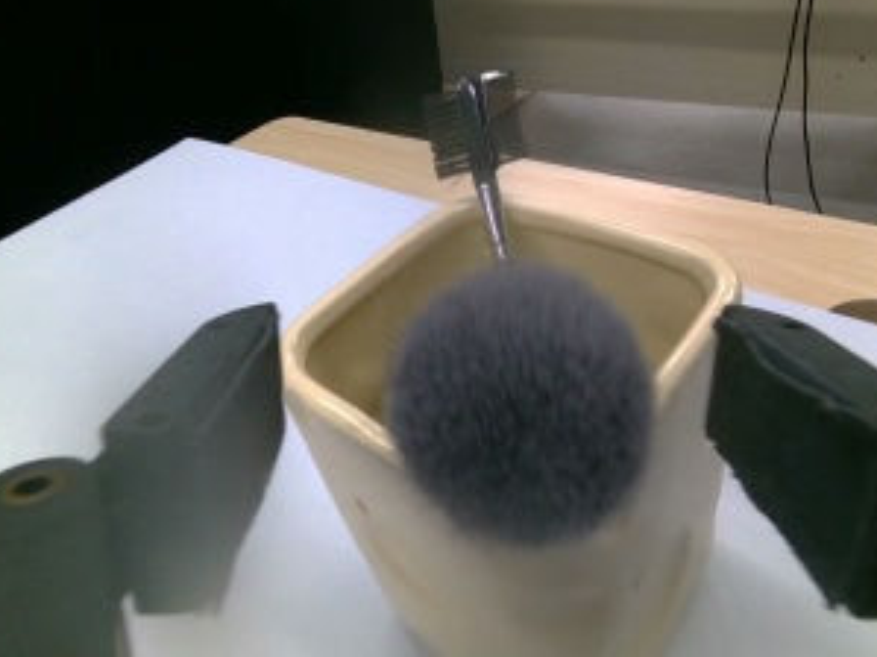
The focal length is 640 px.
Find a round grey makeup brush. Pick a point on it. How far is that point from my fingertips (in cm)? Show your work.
Where the fingertips would meet: pixel (489, 341), depth ≈ 11.2 cm
Round grey makeup brush: pixel (523, 400), depth ≈ 6.7 cm
Ahead = object depth - fingertip depth = 6.7 - 11.2 = -4.5 cm
Right of the fingertips ≈ 0.0 cm
Down from the fingertips ≈ 0.4 cm
Distance = √(ahead² + right² + down²) = √((-4.5)² + 0.0² + 0.4²) = 4.5 cm
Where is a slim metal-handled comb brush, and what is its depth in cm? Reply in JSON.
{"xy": [482, 142], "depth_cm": 16.8}
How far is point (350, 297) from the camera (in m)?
0.153
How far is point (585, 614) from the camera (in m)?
0.119
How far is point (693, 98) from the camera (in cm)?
135.4
